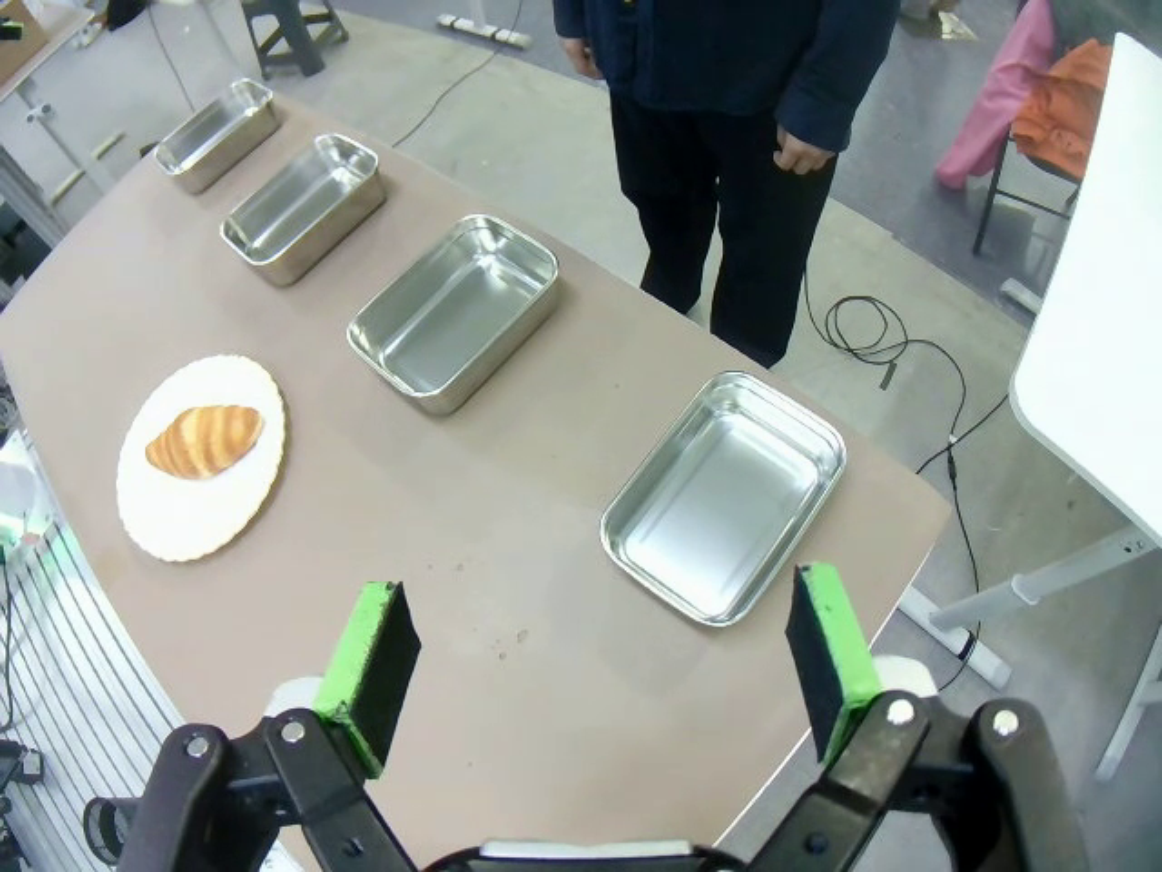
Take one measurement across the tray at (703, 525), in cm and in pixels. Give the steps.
Physical size ~ 13.6 cm
Opposite edges: (658, 446), (792, 546)
Apparent size = sqrt((792 - 658)**2 + (546 - 446)**2) = 167 px
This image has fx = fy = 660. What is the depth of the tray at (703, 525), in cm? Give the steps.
Distance = focal length * physical size / apparent size = 660 * 13.6 / 167 = 53.7 cm
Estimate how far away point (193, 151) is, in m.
0.80
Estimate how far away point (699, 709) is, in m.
0.47
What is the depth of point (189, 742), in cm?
8.5
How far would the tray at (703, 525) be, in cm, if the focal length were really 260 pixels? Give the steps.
Distance = focal length * physical size / apparent size = 260 * 13.6 / 167 = 21.2 cm
